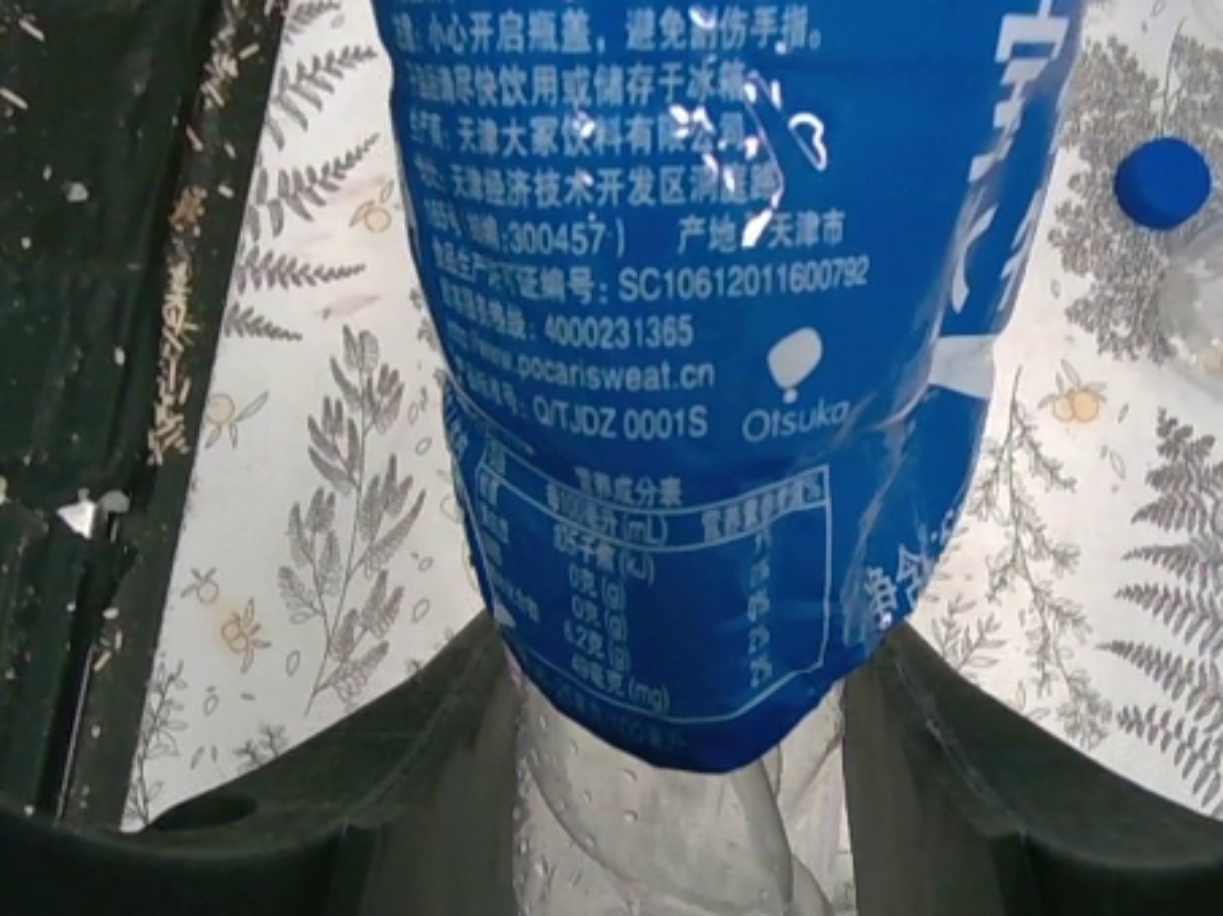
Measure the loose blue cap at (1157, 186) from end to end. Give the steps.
Physical size ~ 3.2 cm
Opposite edges: (1129, 216), (1195, 149)
Size in pixels = sqrt((1195 - 1129)**2 + (216 - 149)**2) = 94 px
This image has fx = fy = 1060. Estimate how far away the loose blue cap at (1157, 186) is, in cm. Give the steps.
Distance from the camera = focal length * physical size / size in pixels = 1060 * 3.2 / 94 = 36.1 cm
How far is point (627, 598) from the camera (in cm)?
7.6
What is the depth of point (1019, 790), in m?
0.080
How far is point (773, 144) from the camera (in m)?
0.065
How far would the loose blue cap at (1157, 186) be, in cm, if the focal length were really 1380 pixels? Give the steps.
Distance from the camera = focal length * physical size / size in pixels = 1380 * 3.2 / 94 = 47.0 cm
